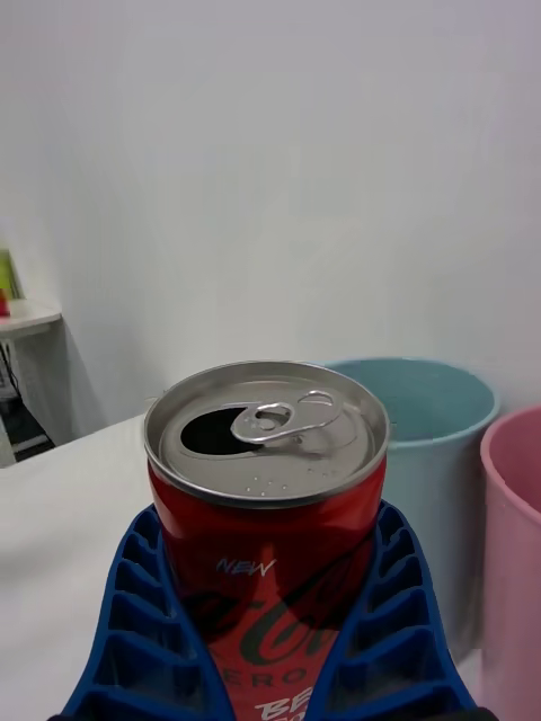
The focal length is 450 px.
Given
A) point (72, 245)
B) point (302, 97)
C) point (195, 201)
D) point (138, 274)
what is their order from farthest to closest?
point (72, 245)
point (138, 274)
point (195, 201)
point (302, 97)

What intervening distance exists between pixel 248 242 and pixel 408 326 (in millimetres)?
251

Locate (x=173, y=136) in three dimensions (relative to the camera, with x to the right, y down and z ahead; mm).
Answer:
(-135, -330, 639)

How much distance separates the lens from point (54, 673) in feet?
1.27

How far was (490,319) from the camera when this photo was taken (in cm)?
36.3

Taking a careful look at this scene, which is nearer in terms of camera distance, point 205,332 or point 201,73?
point 201,73

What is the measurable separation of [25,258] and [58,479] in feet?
3.62

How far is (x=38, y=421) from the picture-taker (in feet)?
7.69

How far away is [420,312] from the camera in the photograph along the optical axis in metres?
0.41

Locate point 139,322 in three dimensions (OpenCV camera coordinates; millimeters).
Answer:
(-268, -87, 940)

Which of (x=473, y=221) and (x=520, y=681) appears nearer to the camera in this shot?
(x=520, y=681)

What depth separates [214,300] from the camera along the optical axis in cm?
68.2

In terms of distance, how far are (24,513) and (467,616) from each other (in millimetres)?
570

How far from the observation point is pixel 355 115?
402 millimetres

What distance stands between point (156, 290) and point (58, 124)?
46.7cm

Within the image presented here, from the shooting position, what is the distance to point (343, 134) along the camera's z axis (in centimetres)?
41.7

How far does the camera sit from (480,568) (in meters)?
0.34

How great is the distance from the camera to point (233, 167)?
1.818 ft

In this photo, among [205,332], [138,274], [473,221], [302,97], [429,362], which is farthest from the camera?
[138,274]

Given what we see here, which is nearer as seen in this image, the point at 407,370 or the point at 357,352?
the point at 407,370

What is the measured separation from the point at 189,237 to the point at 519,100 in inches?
18.90

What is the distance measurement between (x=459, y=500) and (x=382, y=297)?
0.21 m

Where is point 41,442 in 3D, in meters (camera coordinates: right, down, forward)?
(-1.099, 0.383, 2.154)
